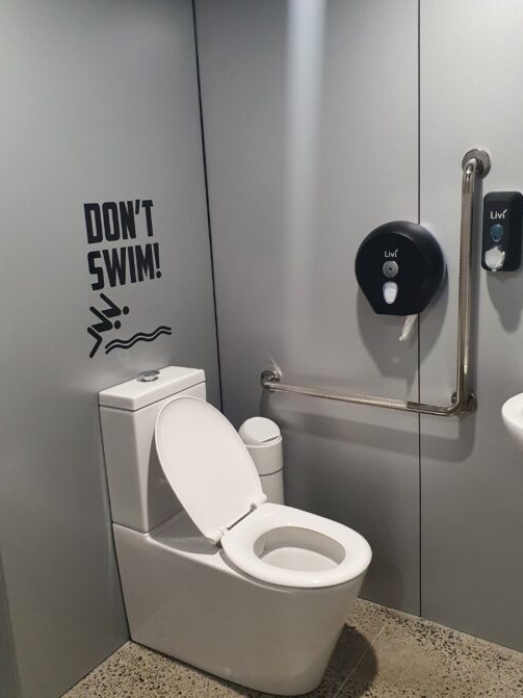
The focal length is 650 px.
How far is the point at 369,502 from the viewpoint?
7.68ft

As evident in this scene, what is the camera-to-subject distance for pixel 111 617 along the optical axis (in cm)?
223

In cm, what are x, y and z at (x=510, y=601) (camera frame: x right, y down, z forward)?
(80, 82, 211)

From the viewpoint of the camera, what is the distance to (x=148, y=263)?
2.23 metres

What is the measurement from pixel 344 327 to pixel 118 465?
0.89 m

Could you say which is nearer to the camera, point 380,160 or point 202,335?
point 380,160

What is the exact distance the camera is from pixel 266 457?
235 centimetres

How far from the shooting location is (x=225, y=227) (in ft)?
8.10

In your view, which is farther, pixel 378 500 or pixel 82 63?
pixel 378 500

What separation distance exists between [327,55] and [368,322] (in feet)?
2.93

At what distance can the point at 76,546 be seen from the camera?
206 centimetres

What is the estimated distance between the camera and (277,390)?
245 cm

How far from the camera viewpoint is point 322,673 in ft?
6.58

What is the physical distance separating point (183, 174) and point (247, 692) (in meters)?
1.75

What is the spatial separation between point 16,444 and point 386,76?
5.15 ft

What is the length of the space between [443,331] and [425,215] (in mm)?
370

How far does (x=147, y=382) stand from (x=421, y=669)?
4.17ft

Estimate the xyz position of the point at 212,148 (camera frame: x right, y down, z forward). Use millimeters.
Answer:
(-184, -758, 2425)

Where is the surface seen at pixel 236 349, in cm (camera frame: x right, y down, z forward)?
(-10, 0, 256)

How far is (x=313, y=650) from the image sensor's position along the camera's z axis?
1.89 metres

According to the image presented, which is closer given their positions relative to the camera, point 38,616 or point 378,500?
point 38,616
